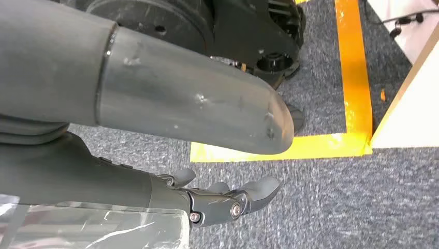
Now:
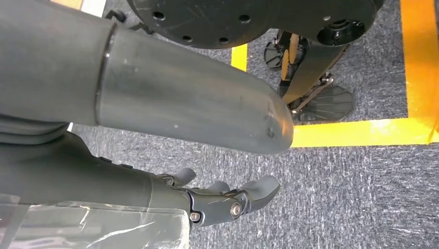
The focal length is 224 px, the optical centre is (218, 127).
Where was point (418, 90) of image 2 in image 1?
[353, 109]
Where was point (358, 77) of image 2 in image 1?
[307, 97]
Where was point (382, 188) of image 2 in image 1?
[327, 195]
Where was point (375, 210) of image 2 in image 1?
[322, 216]
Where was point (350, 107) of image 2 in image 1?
[300, 123]
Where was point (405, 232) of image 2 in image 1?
[346, 234]
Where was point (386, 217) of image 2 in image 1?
[331, 222]
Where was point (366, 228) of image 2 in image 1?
[315, 233]
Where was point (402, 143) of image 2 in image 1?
[342, 155]
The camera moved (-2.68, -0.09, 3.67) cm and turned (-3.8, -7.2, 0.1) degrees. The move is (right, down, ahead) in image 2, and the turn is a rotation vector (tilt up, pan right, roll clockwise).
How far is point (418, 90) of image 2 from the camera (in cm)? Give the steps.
In image 1: (353, 109)
Lens distortion: small
Without the rotation = (353, 109) rotated by (3.8, 7.2, -0.1) degrees = (396, 91)
Parallax in x = 396 - 418 = -22 px
Pixels from centre = 396 - 218 = 178 px
Depth = (focal length × move right - pixels from centre × move ahead) / parallax = (224 × (-2.68) - 178 × 3.67) / (-22) = (-600.32 - 653.26) / (-22) = -1253.58 / (-22) = 57.0 cm
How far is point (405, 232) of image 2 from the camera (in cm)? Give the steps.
In image 1: (346, 234)
Lens distortion: small
Without the rotation = (346, 234) rotated by (3.8, 7.2, -0.1) degrees = (382, 224)
Parallax in x = 382 - 405 = -23 px
Pixels from centre = 382 - 218 = 164 px
Depth = (focal length × move right - pixels from centre × move ahead) / parallax = (224 × (-2.68) - 164 × 3.67) / (-23) = (-600.32 - 601.88) / (-23) = -1202.2 / (-23) = 52.3 cm
